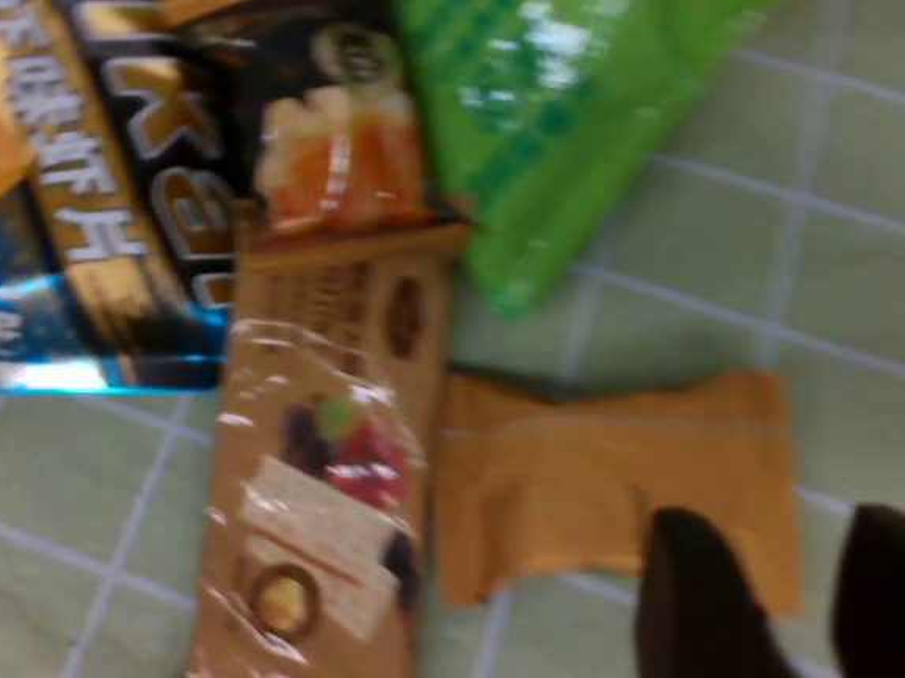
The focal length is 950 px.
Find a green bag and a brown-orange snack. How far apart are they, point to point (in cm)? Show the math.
Green bag: pixel (565, 41), depth ≈ 22.7 cm
Brown-orange snack: pixel (548, 488), depth ≈ 23.4 cm
Offset across the image ≈ 10.8 cm
Depth offset = 23.4 − 22.7 = 0.7 cm
Total distance = √(offset across the image² + depth offset²) = √(10.8² + 0.7²) = 10.8 cm
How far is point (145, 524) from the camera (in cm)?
25.2
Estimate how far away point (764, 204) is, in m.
0.27
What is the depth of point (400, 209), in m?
0.24
